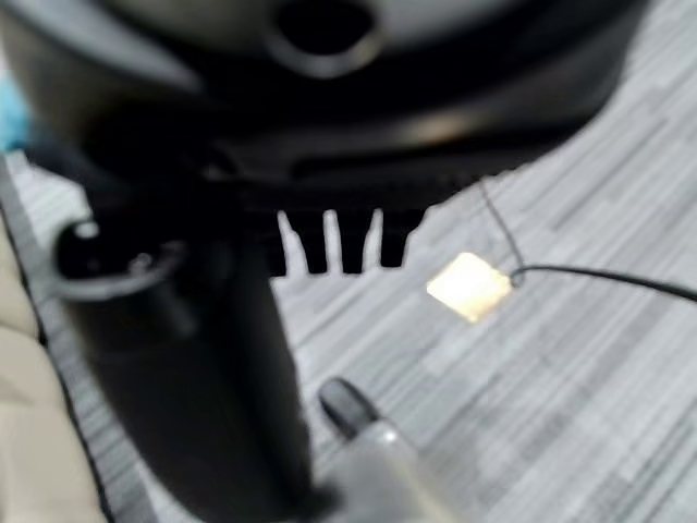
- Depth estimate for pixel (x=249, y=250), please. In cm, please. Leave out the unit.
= 7.1
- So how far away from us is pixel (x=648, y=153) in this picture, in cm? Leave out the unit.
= 82.5
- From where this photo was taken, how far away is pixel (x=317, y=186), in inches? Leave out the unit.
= 2.5
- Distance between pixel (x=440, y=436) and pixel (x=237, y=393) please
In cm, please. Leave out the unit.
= 61.1
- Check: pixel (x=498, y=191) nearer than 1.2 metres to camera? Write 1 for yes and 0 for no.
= 1
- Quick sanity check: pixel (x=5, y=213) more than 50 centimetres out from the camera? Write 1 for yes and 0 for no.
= 1
